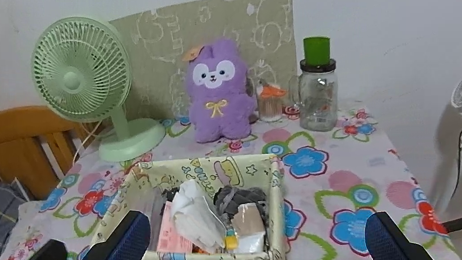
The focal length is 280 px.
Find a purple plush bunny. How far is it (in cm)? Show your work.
Pixel: (218, 95)
Opposite edges: (187, 94), (246, 87)
Span in pixels = sqrt((246 - 187)^2 + (94 - 87)^2) = 59 px
True span: about 12.6 cm
Depth = focal length * true span / span in pixels = 280 * 12.6 / 59 = 59.8 cm
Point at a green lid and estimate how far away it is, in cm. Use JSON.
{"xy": [317, 50], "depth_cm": 48.7}
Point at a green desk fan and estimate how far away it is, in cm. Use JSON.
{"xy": [88, 86], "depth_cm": 42.1}
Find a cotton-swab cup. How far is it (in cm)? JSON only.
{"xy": [271, 104], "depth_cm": 59.6}
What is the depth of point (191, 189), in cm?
31.4
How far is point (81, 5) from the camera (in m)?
0.537
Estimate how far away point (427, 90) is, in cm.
66.0
